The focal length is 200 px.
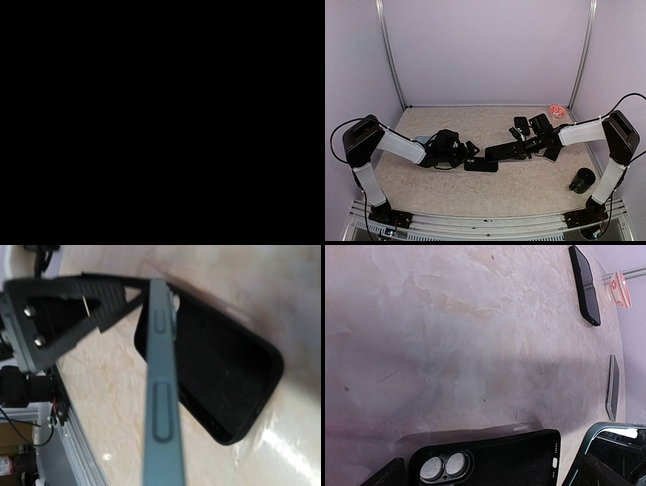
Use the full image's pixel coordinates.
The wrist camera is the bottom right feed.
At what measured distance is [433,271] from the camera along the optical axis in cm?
12.3

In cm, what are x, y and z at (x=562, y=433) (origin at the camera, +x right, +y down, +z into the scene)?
(8.8, 7.8, 21.4)

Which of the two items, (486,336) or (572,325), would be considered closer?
(486,336)

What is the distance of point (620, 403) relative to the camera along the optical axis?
0.464 meters

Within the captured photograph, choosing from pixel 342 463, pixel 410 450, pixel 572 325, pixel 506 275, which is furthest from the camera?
pixel 572 325

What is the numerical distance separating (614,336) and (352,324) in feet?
1.852

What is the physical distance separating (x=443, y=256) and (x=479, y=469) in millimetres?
152

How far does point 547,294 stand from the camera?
22.3 cm

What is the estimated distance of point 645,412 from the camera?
0.518 metres

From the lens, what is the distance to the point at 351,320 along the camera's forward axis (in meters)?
0.088

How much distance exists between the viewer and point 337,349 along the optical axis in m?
0.082

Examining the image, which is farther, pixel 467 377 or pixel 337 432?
pixel 467 377

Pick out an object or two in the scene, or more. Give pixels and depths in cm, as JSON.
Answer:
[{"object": "case", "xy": [494, 467], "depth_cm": 13.7}]

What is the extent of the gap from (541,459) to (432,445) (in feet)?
0.381

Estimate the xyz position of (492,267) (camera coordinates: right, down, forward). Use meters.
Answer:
(0.006, -0.086, 0.163)

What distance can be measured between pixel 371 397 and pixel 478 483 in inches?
3.62

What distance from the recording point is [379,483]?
6.7cm

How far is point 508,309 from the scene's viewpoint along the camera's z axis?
0.559ft
